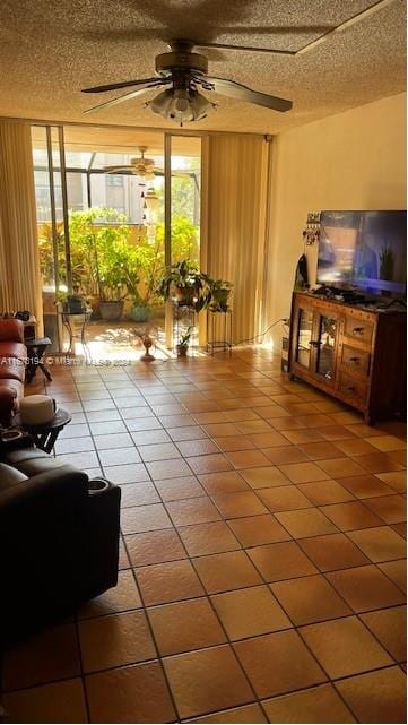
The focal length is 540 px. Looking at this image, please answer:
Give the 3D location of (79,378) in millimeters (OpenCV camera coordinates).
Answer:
(-1180, 150, 5148)

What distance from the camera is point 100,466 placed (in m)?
3.27

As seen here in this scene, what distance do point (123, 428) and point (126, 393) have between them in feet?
2.83

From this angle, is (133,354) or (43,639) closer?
(43,639)

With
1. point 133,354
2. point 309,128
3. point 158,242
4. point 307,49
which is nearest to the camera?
point 307,49

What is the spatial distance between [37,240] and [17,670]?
4569 mm

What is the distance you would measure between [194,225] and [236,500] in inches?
173

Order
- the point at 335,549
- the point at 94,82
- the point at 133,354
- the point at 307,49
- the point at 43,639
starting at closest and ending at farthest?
the point at 43,639 < the point at 335,549 < the point at 307,49 < the point at 94,82 < the point at 133,354

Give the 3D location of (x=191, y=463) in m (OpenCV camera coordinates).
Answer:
(-0.08, 0.62, 3.36)

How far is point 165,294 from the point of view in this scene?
5852mm

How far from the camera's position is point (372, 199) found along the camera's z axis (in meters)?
4.35

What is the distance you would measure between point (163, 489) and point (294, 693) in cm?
141

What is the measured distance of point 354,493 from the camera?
3.04 metres

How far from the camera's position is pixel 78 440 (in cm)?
365

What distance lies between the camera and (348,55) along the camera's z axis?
3.12 meters

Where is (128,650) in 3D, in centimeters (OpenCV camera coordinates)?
(-27, 102, 191)

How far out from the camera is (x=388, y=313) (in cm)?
382

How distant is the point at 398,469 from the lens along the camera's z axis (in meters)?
3.34

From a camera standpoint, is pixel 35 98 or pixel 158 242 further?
pixel 158 242

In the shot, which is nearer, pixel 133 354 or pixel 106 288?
pixel 133 354

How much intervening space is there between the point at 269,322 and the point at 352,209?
2.01 meters

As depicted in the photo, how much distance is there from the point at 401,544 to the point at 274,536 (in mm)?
602

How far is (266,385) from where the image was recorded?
502 cm
